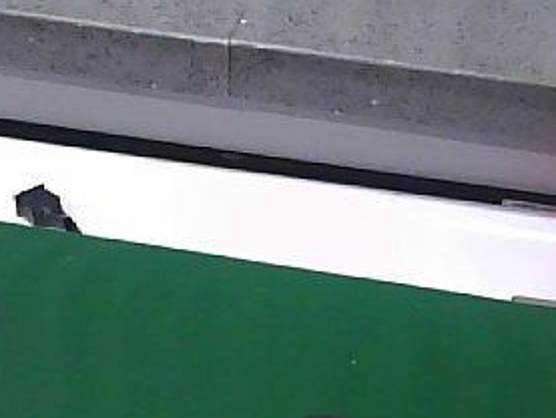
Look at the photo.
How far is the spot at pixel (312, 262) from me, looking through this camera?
It's 0.575 metres away.

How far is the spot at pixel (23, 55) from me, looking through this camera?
It's 0.616 metres away.

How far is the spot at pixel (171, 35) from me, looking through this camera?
It's 0.588 metres away.

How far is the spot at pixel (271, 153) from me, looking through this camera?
It's 0.645 metres away.

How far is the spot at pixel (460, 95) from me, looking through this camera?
It's 0.576 metres away.

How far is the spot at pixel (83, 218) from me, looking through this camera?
It's 0.599 metres away.

